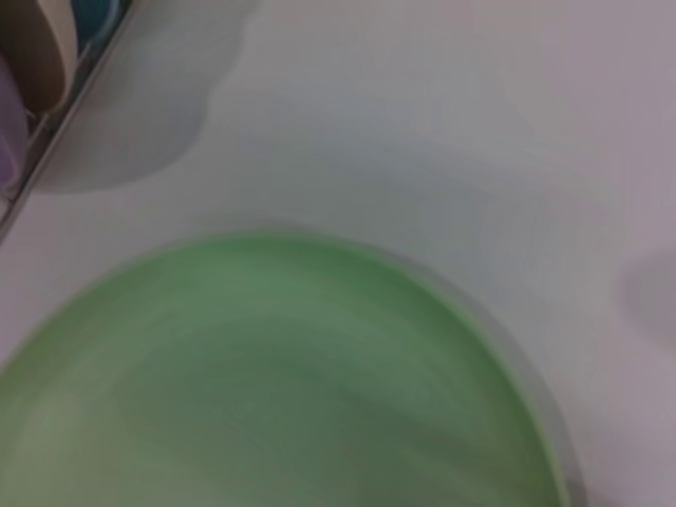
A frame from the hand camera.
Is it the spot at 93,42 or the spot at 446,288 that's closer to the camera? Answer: The spot at 446,288.
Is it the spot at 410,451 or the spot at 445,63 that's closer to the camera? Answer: The spot at 410,451.
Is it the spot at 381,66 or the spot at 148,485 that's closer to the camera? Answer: The spot at 148,485.
